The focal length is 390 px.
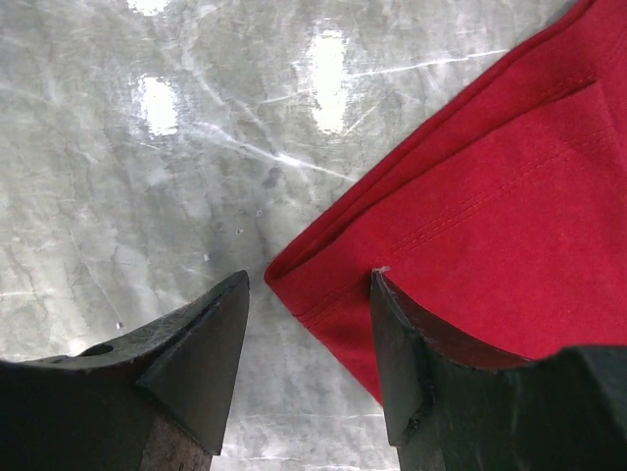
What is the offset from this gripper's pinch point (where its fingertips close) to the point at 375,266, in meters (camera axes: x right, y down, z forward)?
(0.027, -0.005, 0.005)

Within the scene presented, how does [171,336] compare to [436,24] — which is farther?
[436,24]

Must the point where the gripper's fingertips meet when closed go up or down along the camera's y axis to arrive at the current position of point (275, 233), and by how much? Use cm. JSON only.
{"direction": "up", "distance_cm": 1.9}

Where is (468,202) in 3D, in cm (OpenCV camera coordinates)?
(5.8, -1.2, 15.2)

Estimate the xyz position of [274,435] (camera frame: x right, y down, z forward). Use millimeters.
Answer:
(-21, 91, 173)

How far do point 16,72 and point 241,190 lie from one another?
8.1cm

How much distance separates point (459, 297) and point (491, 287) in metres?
0.014

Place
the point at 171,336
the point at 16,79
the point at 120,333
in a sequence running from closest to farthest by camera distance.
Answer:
the point at 171,336, the point at 16,79, the point at 120,333

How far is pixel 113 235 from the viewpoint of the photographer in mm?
141

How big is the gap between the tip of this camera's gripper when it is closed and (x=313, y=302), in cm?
1.1

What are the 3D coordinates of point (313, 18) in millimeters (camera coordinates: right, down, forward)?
(-3, -74, 132)

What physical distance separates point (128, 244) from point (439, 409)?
12.4cm

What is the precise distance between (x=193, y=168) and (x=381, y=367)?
0.094 m

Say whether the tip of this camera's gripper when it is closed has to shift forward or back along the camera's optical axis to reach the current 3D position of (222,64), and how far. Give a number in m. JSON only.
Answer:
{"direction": "back", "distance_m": 0.018}

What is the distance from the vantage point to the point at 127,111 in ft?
0.430

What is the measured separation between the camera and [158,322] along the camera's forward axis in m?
0.096

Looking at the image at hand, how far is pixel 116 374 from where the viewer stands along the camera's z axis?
0.058 meters

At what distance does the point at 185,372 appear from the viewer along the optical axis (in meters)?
0.083

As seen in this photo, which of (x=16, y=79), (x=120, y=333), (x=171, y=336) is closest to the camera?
(x=171, y=336)

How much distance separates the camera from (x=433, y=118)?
145 mm

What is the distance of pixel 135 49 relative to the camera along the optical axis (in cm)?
12.7

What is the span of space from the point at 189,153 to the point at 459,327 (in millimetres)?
132

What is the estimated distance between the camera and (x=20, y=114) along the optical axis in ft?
0.416

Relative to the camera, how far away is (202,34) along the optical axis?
0.420 ft

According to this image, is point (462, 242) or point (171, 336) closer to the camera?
point (171, 336)

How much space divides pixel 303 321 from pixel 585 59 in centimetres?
14.7
